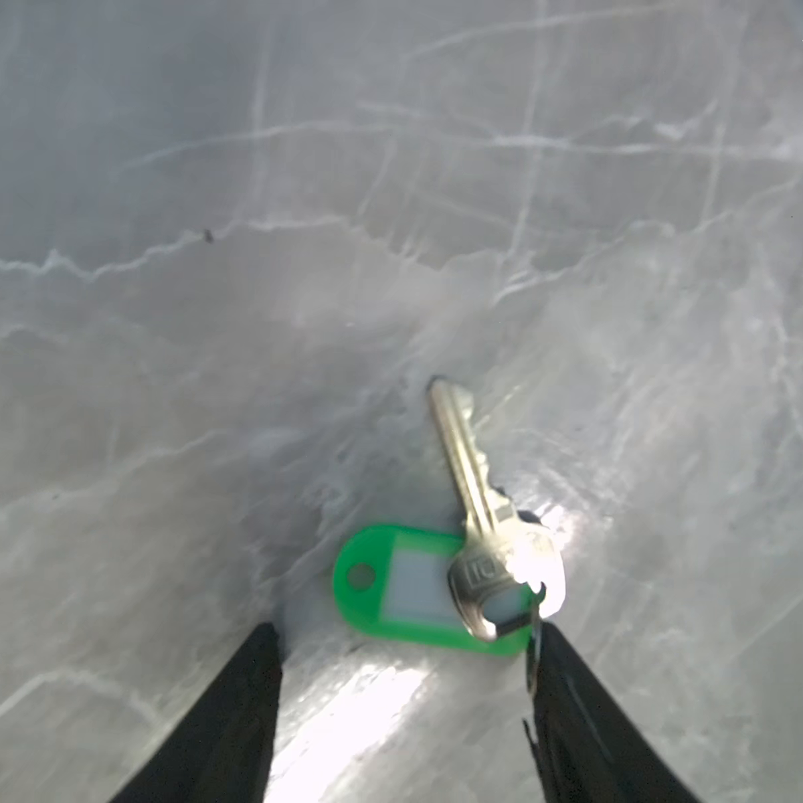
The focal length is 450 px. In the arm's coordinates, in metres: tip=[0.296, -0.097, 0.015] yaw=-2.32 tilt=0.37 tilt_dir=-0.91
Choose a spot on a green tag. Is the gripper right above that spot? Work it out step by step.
Green tag: pixel (423, 590)
Spot straight below the gripper: (398, 636)
Offset right in the picture ~ 0.005 m
Offset up in the picture ~ 0.009 m
Picture right, in the arm's axes = (cos(yaw), sin(yaw)) = (cos(-2.32), sin(-2.32)) = (-0.681, -0.732)
Picture up, in the arm's axes = (-sin(yaw), cos(yaw)) = (0.732, -0.681)
Move = offset right * picture right + offset up * picture up = 0.005 * (-0.681, -0.732) + 0.009 * (0.732, -0.681) = (0.003, -0.010) m
New position = tip + move = (0.296, -0.097) + (0.003, -0.010) = (0.299, -0.107) m
Distance to move = sqrt(0.003**2 + (-0.010)**2) = 0.010 m
Lined up (within 0.02 m)? 0.010 < 0.02, so yes
